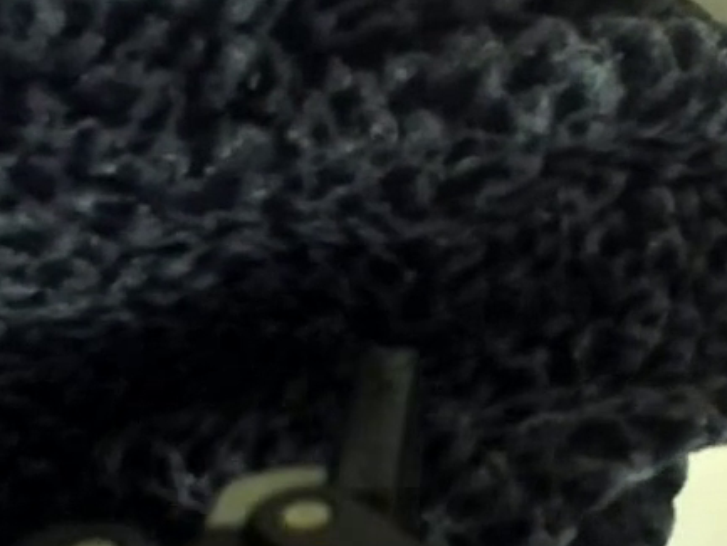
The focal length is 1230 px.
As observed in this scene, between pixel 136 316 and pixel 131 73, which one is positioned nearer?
pixel 131 73

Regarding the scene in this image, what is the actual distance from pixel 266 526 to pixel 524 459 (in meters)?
0.136

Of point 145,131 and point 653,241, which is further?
point 653,241

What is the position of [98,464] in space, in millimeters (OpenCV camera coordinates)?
(-58, 43, 286)

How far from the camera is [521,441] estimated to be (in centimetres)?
24.8

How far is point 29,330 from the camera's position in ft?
0.907

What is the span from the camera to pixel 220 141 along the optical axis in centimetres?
23.5

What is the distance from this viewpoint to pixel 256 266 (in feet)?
0.894

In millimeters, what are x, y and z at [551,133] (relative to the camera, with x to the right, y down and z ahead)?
(37, -28, 239)

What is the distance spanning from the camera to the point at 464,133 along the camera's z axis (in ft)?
0.777

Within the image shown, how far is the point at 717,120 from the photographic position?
0.249 metres

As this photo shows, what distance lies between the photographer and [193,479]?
0.260 metres

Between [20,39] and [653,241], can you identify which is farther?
[653,241]

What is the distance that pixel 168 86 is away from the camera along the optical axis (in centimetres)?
23.2

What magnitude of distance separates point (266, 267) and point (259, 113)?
0.151 feet

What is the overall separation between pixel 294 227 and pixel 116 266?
38 millimetres

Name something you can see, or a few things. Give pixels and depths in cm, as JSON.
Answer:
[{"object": "speckled cloth", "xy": [182, 79], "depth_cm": 23.3}]

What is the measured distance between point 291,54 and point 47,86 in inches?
1.77
